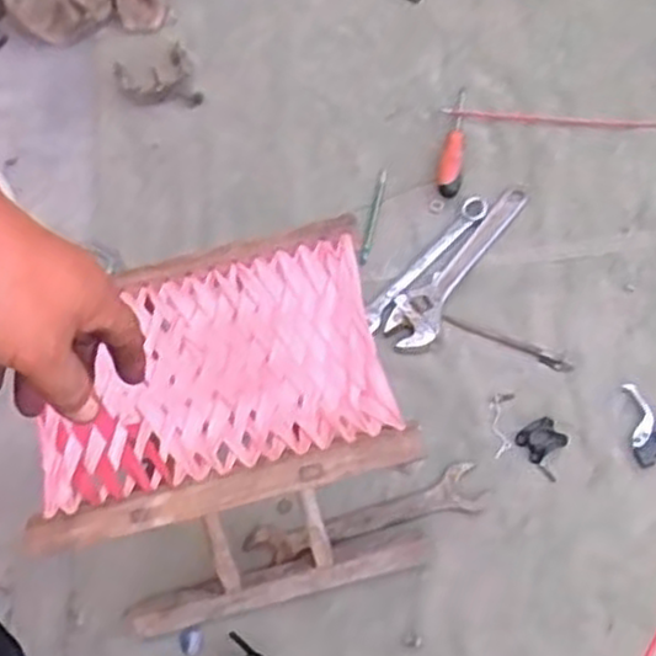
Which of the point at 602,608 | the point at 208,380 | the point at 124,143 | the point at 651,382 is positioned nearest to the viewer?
the point at 208,380

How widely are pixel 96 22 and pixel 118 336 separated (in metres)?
1.04

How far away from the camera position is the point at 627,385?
1.00 m

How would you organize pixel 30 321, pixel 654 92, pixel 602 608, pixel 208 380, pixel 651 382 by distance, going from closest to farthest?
pixel 30 321 → pixel 208 380 → pixel 602 608 → pixel 651 382 → pixel 654 92

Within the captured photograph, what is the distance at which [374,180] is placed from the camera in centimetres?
118.1

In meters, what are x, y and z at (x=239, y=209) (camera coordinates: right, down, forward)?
(-0.118, -0.157, 1.227)

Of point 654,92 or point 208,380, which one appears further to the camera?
point 654,92

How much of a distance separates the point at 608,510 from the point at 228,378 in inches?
17.37

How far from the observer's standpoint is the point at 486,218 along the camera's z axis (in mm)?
1129

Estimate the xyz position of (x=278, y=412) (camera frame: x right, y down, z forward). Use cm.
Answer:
(-4.0, 7.0, 75.3)

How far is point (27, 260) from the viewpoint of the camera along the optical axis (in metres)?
0.41

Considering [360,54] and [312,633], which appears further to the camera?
[360,54]

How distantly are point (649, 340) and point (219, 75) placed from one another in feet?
2.39

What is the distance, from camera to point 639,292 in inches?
41.67

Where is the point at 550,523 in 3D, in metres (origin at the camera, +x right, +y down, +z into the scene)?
(0.236, 0.207, 0.954)

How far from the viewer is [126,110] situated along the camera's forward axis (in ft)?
4.28

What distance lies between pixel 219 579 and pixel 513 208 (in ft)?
1.86

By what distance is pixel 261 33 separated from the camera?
4.451 feet

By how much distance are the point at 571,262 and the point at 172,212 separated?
53.6 cm

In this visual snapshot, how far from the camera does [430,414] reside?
102.1cm

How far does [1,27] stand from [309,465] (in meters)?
0.98

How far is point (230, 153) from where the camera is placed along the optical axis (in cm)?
127.9

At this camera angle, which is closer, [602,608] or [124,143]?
[602,608]
